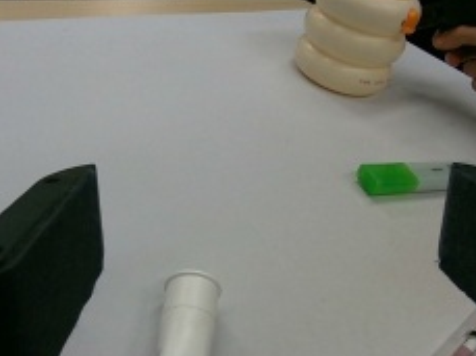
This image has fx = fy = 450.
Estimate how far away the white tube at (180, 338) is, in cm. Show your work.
Actual span ≈ 2.1 cm
Opposite edges: (159, 336), (210, 342)
Span in pixels = √((210 - 159)² + (342 - 336)²) = 51 px
Depth = focal length · actual span / span in pixels = 450 · 2.1 / 51 = 18.5 cm
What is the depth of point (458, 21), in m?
0.429
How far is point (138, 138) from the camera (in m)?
0.313
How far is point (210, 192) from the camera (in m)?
0.288
